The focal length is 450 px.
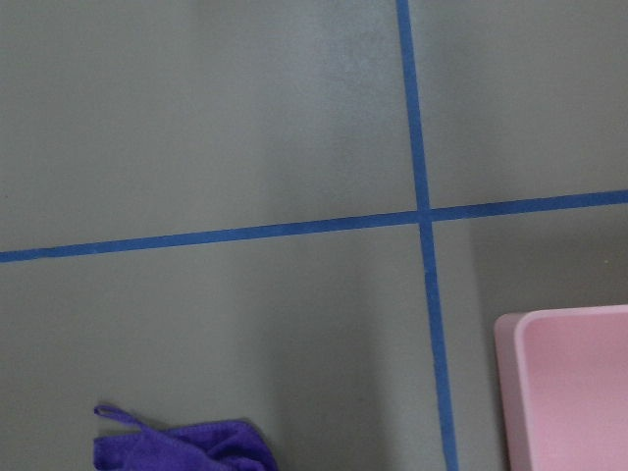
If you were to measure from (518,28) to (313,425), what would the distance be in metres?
0.352

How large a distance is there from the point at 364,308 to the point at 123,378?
0.215m

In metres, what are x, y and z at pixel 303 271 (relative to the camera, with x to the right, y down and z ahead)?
(-0.009, 0.030, 0.369)

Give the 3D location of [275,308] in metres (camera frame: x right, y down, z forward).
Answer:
(-0.033, 0.061, 0.370)

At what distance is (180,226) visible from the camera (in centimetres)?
39.1

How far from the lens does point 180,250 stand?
0.389 m

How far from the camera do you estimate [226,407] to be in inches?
14.58

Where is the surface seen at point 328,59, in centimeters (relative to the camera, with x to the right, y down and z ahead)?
(1.1, -14.7, 38.2)

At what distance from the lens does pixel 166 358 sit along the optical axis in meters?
0.383

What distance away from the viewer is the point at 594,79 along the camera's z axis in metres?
0.345

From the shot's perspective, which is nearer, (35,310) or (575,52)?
(575,52)

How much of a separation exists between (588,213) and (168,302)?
1.116 ft

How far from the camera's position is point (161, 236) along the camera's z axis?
393 mm

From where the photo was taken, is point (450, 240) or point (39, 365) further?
point (39, 365)

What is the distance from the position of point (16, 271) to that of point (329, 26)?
35.6 centimetres

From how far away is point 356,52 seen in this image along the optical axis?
379mm

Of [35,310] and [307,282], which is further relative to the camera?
[35,310]

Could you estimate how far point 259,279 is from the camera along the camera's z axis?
37.5 centimetres

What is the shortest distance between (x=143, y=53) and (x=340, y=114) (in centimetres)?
19.3

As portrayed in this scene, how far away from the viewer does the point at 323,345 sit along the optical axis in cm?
36.1

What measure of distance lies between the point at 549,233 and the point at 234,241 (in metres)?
0.247
